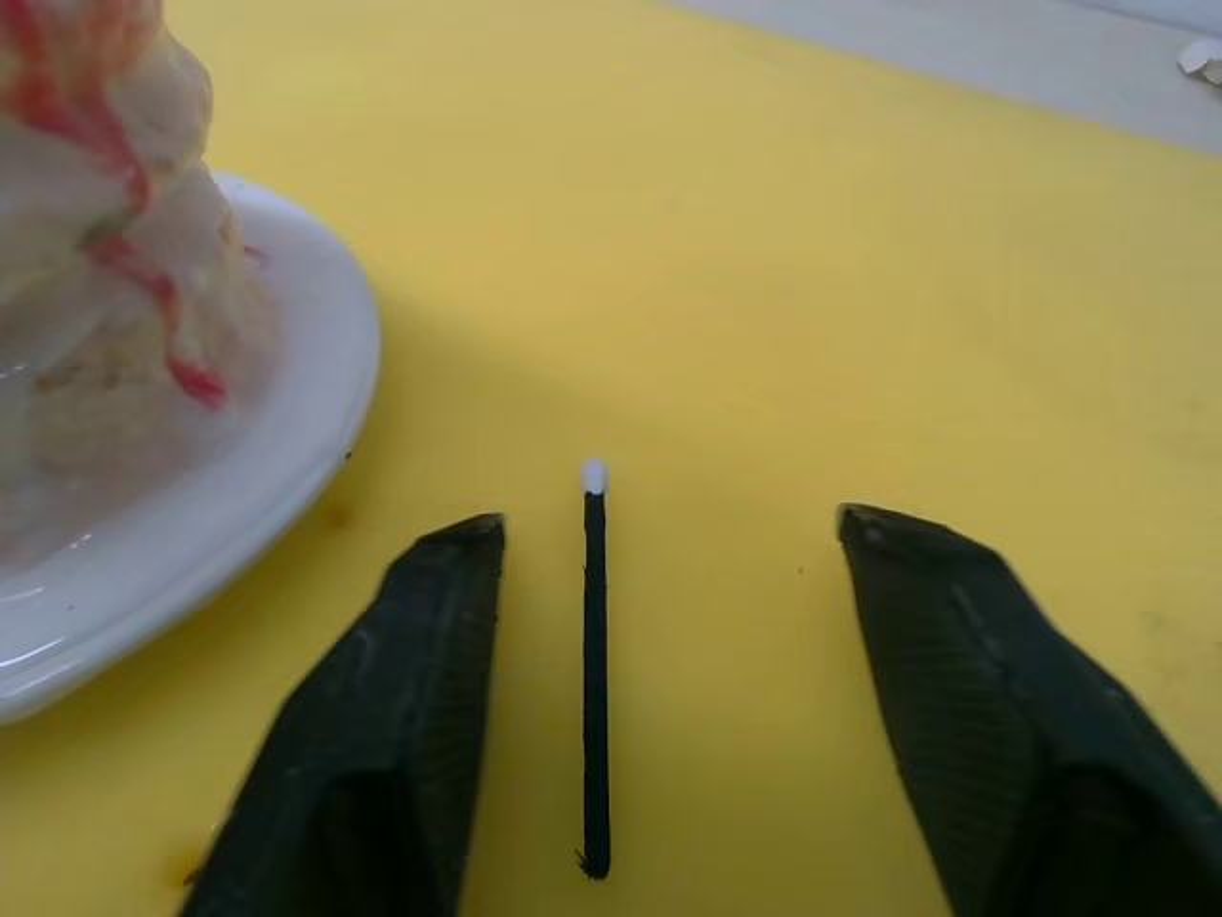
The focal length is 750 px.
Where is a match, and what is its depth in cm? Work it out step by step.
Pixel: (594, 669)
Opposite edges: (595, 459), (595, 879)
Size in the image = 879 − 459 = 420 px
Real size ≈ 5.6 cm
Distance from the camera = focal length × real size ÷ size in the image = 750 × 5.6 ÷ 420 = 10.0 cm
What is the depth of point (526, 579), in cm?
10.2
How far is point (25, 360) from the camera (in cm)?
7.6
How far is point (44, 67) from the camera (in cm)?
7.0
